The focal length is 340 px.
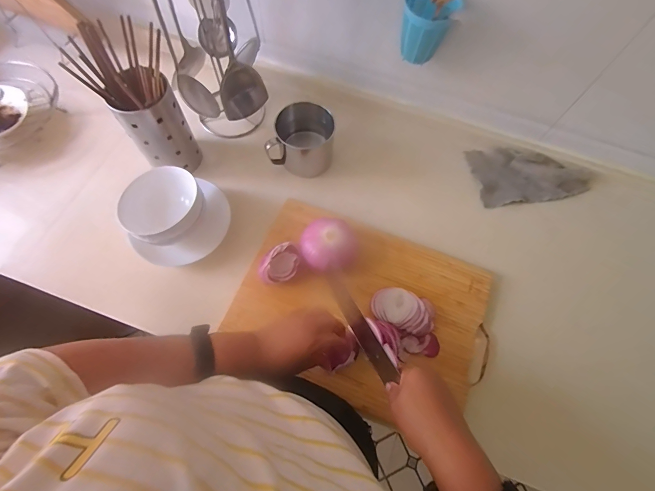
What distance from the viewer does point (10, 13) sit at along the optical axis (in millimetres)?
743

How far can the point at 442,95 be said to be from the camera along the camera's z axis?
2.178 ft

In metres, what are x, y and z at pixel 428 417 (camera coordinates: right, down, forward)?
(0.101, 0.172, 0.336)

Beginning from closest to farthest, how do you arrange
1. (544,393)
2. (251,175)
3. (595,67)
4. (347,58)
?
(595,67) < (544,393) < (347,58) < (251,175)

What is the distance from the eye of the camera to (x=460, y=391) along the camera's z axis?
51.0 centimetres

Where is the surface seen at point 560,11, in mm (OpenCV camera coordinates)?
(349, -351, 503)

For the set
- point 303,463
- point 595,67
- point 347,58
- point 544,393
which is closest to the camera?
point 303,463

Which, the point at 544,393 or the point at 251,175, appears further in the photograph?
the point at 251,175

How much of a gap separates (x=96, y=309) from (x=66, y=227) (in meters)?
0.172

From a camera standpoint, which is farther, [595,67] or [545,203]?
[545,203]

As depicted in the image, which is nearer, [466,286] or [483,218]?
[466,286]

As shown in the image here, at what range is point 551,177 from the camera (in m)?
0.675

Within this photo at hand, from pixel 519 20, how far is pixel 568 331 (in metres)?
0.526

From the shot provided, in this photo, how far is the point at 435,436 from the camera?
32.1 centimetres

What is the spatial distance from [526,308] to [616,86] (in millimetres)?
394

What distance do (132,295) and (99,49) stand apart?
1.247ft

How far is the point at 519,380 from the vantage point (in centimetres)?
60.1

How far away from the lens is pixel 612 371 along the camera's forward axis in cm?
56.7

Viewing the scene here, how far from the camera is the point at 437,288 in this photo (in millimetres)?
576

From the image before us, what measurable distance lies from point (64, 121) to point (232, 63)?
1.246ft

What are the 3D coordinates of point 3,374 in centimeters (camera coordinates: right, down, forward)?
(-26.3, 10.5, 27.3)

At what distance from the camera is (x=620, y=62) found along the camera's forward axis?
19.99 inches

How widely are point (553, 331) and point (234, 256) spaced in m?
0.589
